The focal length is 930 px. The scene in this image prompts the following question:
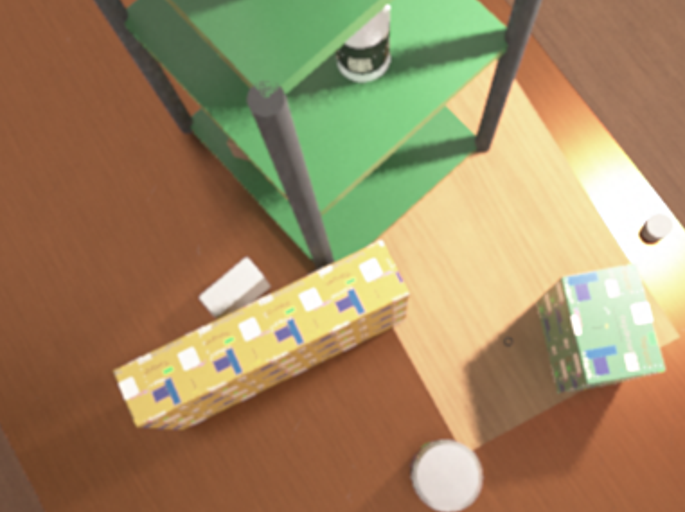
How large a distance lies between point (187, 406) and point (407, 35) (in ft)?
1.320

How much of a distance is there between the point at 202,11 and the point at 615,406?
70.6cm

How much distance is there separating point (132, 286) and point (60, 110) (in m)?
0.244

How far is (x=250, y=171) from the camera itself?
1080 millimetres

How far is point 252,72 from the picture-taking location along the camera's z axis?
0.495 meters

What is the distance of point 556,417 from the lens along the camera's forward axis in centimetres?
102.5

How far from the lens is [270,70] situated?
49.5 centimetres

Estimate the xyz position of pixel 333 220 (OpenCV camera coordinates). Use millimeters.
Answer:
(-10, -41, 1064)

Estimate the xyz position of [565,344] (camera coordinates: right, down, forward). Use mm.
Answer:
(221, 87, 936)

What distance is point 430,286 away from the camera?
105.8 centimetres

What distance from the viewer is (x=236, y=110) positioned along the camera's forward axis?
79.3cm

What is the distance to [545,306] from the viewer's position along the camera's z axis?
3.277 ft

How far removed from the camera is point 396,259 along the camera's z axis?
106.6cm

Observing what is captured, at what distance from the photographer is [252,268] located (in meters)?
1.010

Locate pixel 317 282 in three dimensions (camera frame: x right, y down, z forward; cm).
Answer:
(-2.4, 2.5, 86.7)
